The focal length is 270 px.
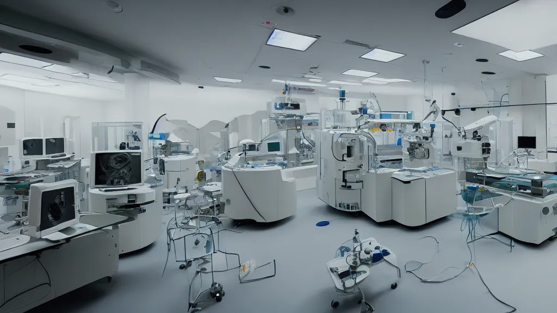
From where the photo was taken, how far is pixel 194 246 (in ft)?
10.2

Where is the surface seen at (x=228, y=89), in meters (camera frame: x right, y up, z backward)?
(-1.55, 2.08, -8.55)

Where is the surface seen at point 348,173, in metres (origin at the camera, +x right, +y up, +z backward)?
(1.15, -0.28, -4.48)

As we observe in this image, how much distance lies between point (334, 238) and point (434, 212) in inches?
61.6

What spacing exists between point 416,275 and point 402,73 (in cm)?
435

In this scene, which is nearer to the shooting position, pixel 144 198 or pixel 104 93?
pixel 144 198

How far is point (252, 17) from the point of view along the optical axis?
9.52 ft

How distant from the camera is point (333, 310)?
2238 millimetres

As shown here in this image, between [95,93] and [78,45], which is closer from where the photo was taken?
[78,45]

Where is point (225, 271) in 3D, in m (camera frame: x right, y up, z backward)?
(-0.57, -1.23, -2.92)

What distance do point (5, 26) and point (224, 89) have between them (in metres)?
5.97

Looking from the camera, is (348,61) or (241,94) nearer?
(348,61)

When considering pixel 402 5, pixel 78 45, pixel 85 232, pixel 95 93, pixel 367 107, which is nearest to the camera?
pixel 85 232

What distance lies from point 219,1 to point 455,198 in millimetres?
4323

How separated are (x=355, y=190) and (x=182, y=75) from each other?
171 inches

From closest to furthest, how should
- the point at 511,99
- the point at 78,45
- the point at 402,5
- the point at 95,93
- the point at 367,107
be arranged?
the point at 402,5, the point at 78,45, the point at 367,107, the point at 511,99, the point at 95,93

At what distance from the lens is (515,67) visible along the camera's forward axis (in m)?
5.24

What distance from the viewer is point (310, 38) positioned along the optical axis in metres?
3.62

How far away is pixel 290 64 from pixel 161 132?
3.14 metres

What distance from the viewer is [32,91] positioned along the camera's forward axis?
24.6 feet

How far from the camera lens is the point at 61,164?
14.8 ft

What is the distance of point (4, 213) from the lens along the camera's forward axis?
16.1ft

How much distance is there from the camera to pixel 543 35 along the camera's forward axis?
12.3 ft
